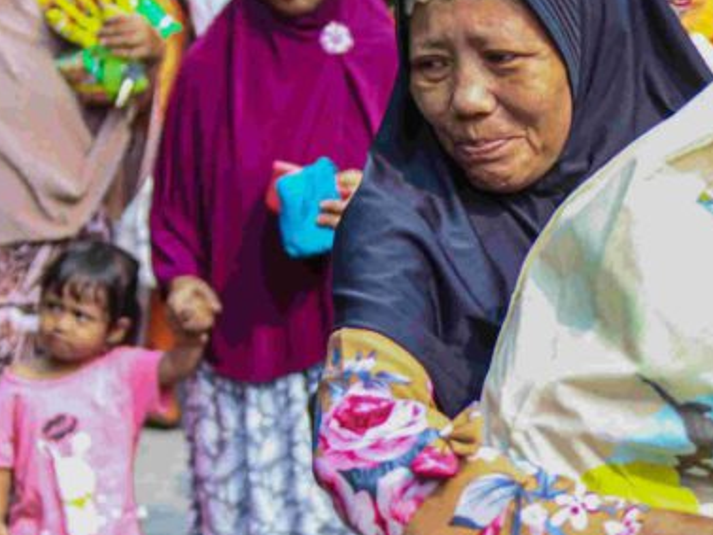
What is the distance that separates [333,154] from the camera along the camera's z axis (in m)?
4.69

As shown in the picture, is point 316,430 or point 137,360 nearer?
point 316,430

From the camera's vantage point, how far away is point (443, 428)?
2.05 meters

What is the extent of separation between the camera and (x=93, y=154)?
17.4 feet

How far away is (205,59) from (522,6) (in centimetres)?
277

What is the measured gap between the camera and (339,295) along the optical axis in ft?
7.22

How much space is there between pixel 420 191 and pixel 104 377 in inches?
101

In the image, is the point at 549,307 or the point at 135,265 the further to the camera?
the point at 135,265

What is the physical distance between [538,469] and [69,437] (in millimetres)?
2775

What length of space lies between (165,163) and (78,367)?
1.93 feet

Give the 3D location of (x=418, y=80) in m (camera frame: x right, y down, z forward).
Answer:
(0.08, -0.23, 2.23)

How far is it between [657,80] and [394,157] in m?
0.34

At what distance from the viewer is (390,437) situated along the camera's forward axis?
6.73 feet

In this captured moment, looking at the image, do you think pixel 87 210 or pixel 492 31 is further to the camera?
pixel 87 210

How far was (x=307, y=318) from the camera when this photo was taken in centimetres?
468

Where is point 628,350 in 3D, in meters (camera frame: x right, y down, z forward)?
(0.29, 0.09, 1.91)

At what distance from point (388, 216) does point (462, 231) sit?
3.7 inches

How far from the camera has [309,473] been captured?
472 centimetres

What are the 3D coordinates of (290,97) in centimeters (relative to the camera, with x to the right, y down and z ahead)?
(-17, -43, 470)

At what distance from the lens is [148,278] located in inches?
318

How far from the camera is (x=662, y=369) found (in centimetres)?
188
